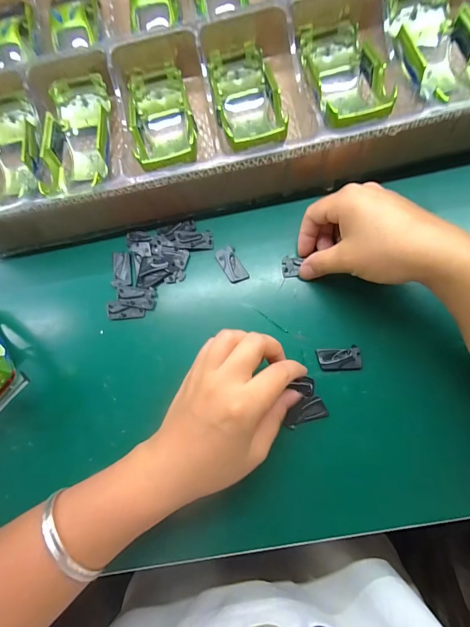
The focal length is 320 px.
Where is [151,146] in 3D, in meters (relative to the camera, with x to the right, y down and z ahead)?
(-0.080, -0.160, 0.308)

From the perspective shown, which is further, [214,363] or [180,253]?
[180,253]

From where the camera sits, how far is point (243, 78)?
0.319 metres

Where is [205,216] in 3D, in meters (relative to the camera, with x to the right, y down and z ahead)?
(-0.027, -0.090, 0.297)

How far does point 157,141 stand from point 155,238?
98 mm

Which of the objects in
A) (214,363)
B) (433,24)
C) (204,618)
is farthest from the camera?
(433,24)

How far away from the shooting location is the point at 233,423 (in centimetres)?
19.0

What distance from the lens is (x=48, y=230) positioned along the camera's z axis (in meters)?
0.284

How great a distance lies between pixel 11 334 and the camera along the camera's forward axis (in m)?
0.298

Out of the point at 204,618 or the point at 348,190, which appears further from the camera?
the point at 204,618

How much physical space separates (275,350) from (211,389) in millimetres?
53

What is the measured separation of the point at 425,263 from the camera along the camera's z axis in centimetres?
19.7

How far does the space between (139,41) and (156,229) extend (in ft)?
0.555

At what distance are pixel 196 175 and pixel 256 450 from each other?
0.685ft

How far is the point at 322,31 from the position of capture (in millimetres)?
304

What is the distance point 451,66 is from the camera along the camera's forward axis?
28.4 centimetres

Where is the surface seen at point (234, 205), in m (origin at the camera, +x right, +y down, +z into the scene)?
(-0.001, -0.097, 0.291)

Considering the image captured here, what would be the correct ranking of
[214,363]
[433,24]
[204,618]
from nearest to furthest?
1. [214,363]
2. [204,618]
3. [433,24]

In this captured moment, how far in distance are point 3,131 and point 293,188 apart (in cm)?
29.2

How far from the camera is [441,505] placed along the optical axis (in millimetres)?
243

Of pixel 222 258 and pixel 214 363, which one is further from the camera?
pixel 222 258

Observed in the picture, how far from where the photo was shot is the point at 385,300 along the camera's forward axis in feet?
0.886

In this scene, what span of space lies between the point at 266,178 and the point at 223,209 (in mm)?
49
